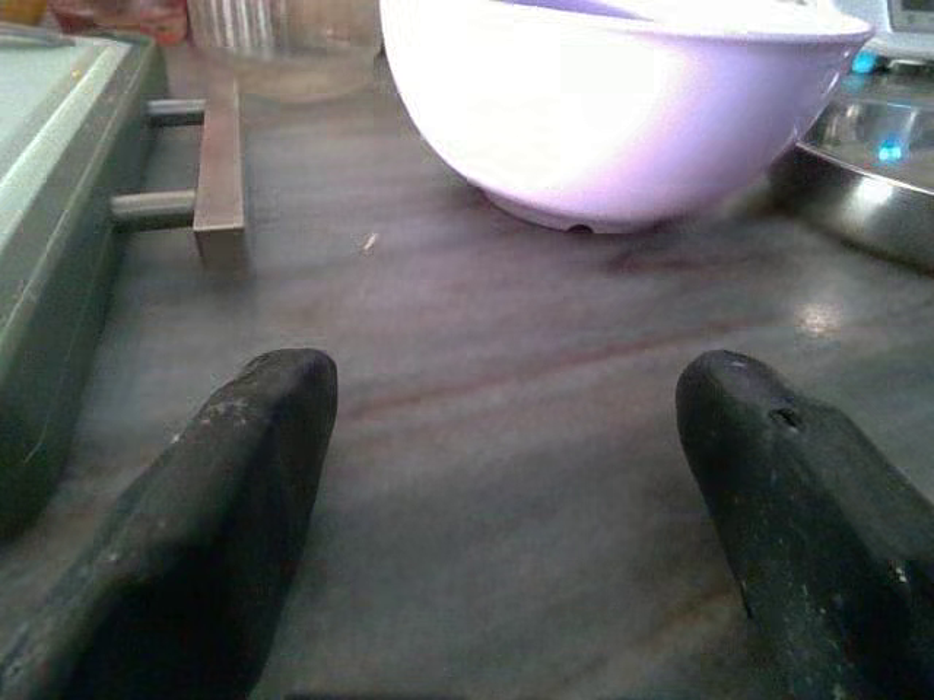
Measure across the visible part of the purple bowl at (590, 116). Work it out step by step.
True span: about 10.9 cm
Endpoints: (410, 116), (817, 116)
Span in the image = 817 - 410 = 407 px
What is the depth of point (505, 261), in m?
0.158
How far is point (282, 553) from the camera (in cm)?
7.9
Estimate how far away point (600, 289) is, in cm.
15.0
